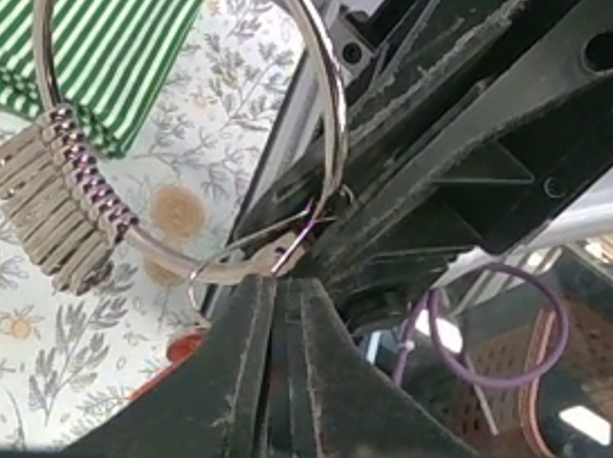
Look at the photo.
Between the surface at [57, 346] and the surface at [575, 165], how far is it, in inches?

14.0 inches

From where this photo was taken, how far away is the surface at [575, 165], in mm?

212 millimetres

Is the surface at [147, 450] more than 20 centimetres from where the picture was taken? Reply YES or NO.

NO

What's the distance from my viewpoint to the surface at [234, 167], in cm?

62.3 centimetres

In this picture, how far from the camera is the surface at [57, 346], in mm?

491 millimetres

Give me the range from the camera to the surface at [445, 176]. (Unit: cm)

18.8 centimetres

